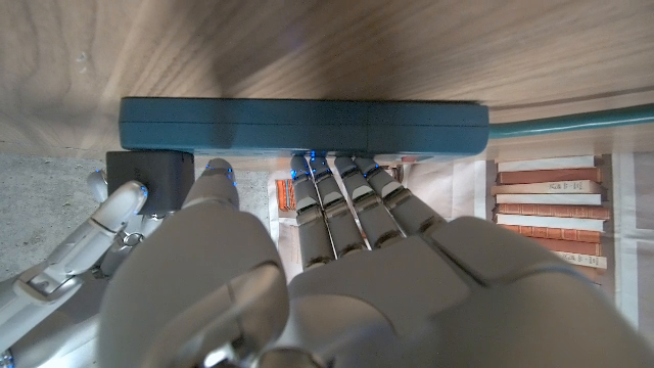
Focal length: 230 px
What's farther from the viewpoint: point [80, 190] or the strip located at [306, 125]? The farther one is point [80, 190].
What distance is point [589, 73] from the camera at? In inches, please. Around 4.6 inches.
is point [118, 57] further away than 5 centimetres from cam Yes.
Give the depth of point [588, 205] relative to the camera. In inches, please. 14.0 inches or so.
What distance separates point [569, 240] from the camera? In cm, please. That's 36.6 centimetres.
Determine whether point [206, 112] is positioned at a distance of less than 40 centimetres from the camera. Yes.
